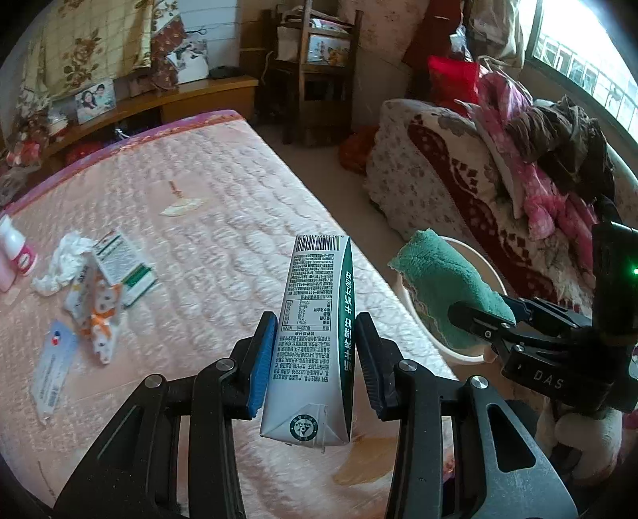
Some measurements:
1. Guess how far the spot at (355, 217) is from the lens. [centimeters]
approximately 101.2 centimeters
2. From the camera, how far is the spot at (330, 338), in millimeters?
approximately 95 millimeters
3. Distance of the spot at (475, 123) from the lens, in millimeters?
approximately 551 millimeters
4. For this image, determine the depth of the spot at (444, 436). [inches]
approximately 5.5 inches
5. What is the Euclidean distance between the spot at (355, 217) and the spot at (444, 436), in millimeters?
approximately 933 millimeters
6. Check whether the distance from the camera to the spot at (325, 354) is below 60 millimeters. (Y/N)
N
